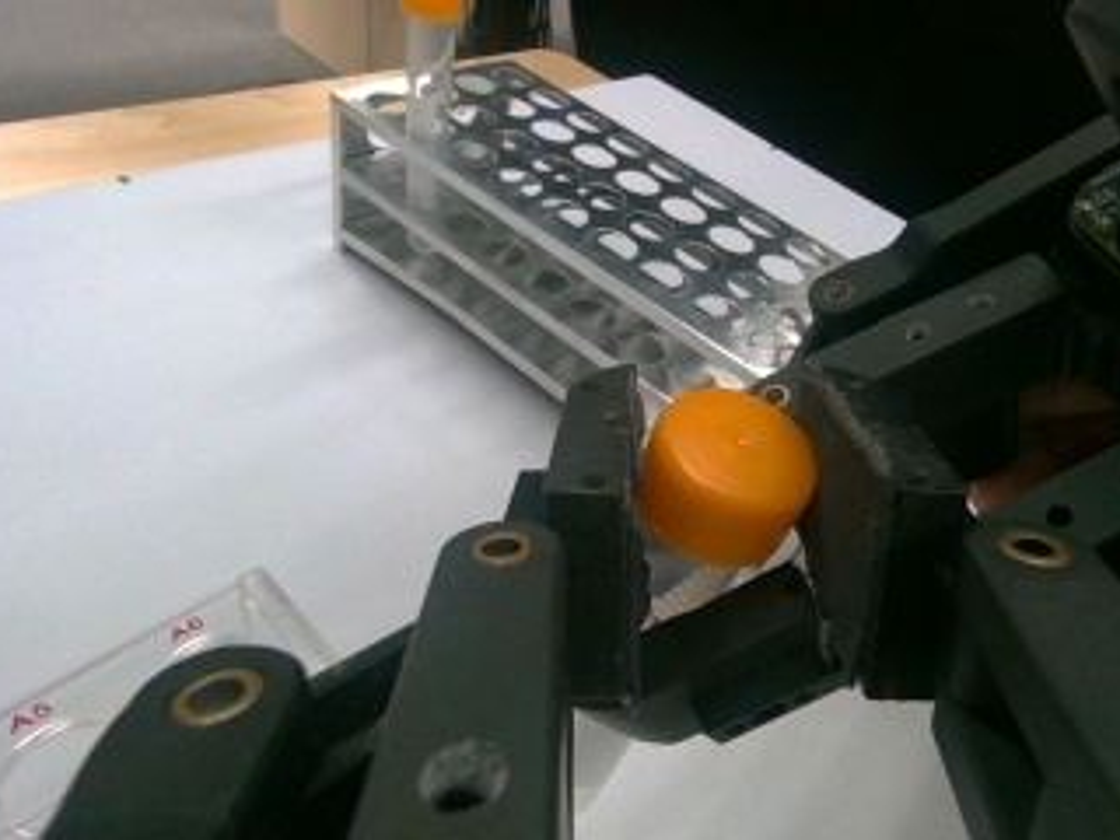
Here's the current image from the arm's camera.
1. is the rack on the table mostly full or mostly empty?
mostly empty
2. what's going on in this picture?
a black gripper is holding a tube with an orange cap near a metal test tube rack, with a clear labelled plate at the lower left.
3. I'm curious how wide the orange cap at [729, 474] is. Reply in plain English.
I'd say 2.2cm.
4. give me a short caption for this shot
gripper holding an orange-capped tube
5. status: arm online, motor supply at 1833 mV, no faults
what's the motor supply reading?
1833 mV
